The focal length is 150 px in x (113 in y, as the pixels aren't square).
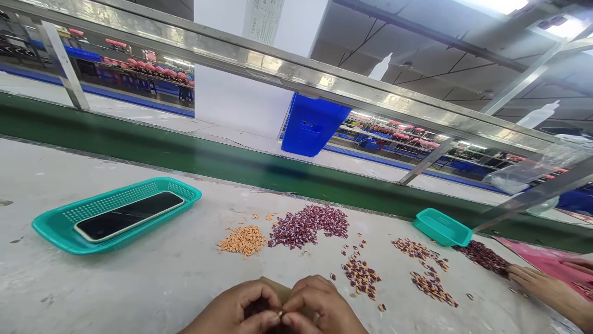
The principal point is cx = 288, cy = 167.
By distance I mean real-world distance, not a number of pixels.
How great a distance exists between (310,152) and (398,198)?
2.064 feet

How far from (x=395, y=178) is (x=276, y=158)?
3.018 feet

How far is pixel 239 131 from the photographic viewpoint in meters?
1.202

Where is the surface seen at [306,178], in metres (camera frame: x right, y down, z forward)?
(0.090, 0.075, 0.729)

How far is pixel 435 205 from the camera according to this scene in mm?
891

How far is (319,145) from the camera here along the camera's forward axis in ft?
3.295

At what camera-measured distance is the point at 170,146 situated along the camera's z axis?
2.372 feet

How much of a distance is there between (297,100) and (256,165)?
503 millimetres

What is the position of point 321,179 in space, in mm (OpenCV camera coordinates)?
(171, 85, 775)

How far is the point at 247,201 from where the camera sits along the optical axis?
46.2cm

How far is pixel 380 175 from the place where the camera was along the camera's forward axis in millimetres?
1084

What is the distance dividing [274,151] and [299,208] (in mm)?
569

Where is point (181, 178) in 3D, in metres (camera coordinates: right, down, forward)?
(-0.361, 0.053, 0.494)

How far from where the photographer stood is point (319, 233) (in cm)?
42.5

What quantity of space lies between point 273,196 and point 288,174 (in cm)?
22.0

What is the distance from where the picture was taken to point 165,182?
412 millimetres

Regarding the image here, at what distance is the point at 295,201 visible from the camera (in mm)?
532

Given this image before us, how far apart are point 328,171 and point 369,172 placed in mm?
388
